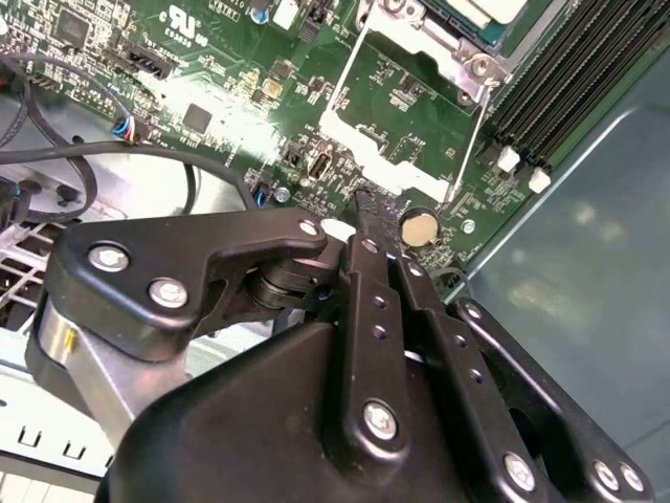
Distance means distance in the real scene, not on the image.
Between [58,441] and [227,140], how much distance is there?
0.503 ft

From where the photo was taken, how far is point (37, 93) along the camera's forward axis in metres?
0.19

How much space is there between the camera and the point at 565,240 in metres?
0.19

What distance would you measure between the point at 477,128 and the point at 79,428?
22.3cm

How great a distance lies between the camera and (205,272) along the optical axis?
8.0 centimetres

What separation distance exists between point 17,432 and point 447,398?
0.19m

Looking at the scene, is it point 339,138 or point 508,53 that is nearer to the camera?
point 339,138

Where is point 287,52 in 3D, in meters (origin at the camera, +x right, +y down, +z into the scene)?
(-0.020, -0.084, 0.177)

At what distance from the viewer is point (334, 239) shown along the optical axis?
0.426 ft

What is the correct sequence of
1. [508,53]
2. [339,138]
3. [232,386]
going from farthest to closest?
[508,53] > [339,138] > [232,386]

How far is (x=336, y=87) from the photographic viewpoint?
0.18 meters

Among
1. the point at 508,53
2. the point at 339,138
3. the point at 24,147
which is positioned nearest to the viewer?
the point at 339,138

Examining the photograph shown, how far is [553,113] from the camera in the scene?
19.0cm

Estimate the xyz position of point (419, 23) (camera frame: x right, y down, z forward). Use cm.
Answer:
(3.5, -9.2, 16.7)

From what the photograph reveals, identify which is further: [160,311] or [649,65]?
[649,65]

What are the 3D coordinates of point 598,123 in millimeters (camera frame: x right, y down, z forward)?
(127, -60, 196)

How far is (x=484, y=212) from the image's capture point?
22.1 cm

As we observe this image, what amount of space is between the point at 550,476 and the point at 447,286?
153 mm

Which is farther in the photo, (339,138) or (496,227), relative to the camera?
(496,227)

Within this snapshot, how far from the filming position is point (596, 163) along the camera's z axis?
190mm

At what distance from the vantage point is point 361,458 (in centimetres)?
5.7

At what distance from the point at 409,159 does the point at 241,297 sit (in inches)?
5.01

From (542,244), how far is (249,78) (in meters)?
0.16
